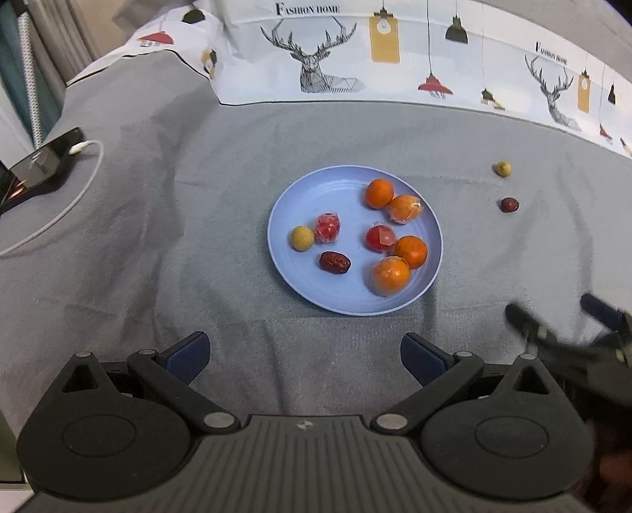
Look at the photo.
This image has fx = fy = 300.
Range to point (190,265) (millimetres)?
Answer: 323
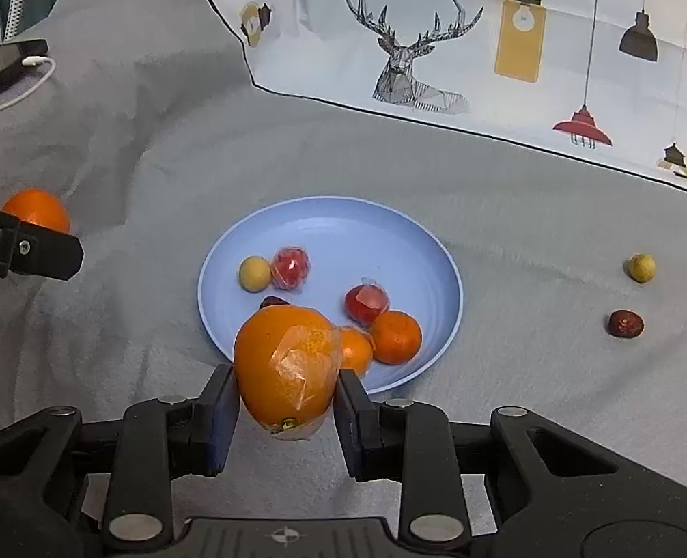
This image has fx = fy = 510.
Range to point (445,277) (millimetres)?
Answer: 394
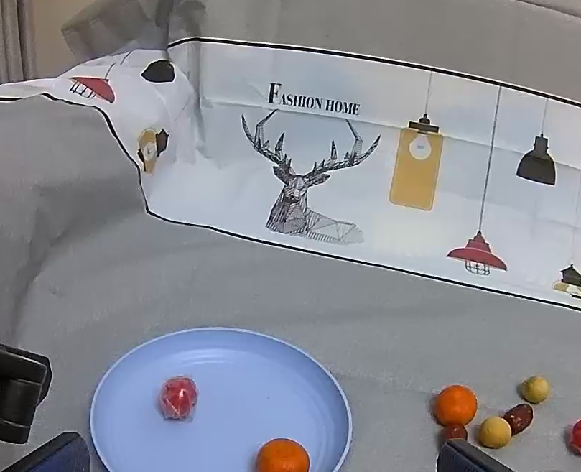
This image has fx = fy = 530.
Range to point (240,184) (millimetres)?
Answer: 741
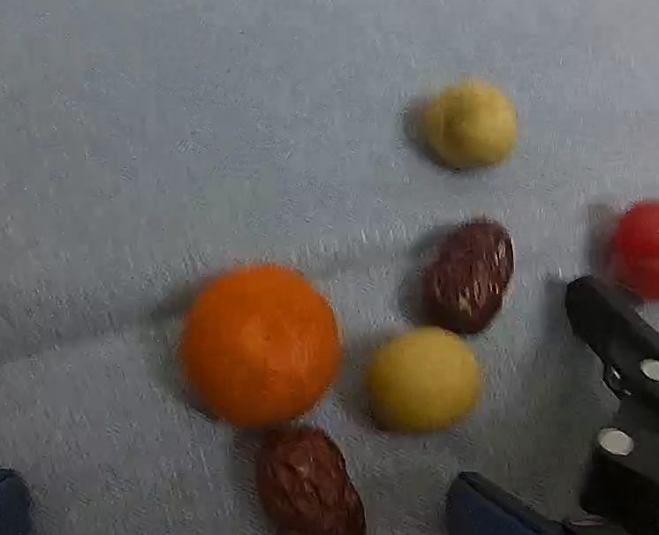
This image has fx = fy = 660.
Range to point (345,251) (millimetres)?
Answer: 169
